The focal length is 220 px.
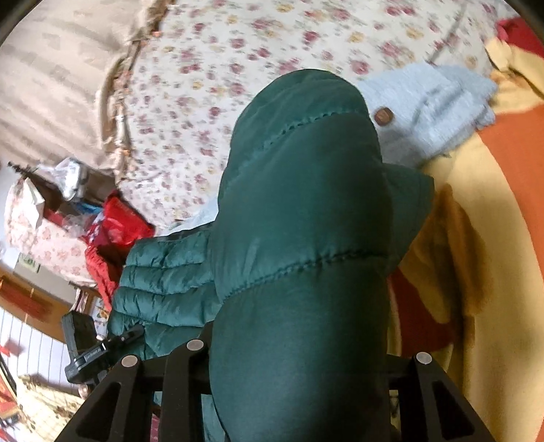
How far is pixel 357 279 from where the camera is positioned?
2.36 inches

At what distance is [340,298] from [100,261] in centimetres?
84.7

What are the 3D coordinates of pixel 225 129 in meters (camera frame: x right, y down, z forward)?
(-0.100, -0.200, 0.452)

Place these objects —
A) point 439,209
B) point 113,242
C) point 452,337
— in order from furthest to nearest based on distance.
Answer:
point 113,242, point 439,209, point 452,337

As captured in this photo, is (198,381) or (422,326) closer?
(198,381)

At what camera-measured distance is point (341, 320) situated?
5.4cm

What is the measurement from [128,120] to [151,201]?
315mm

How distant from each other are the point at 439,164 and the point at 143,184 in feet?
2.814

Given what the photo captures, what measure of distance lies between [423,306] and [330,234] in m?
0.127

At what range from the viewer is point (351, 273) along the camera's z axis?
0.198ft

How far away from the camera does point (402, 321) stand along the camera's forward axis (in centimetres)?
12.6

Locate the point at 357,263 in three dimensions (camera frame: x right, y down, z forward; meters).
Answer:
(0.025, 0.012, 0.062)

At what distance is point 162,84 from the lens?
1.438 ft

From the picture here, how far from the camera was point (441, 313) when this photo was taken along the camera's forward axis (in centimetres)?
11.5

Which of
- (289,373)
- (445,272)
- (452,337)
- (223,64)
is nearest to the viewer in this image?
(289,373)

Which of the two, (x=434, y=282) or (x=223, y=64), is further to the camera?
(x=223, y=64)

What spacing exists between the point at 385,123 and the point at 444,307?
0.220 metres

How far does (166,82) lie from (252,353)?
595 millimetres

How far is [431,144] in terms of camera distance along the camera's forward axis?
185 mm

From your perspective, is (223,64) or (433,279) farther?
(223,64)

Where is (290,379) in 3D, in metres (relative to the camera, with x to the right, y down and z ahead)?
(0.005, 0.040, 0.047)

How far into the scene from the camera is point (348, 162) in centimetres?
7.7

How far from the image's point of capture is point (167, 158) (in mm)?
613
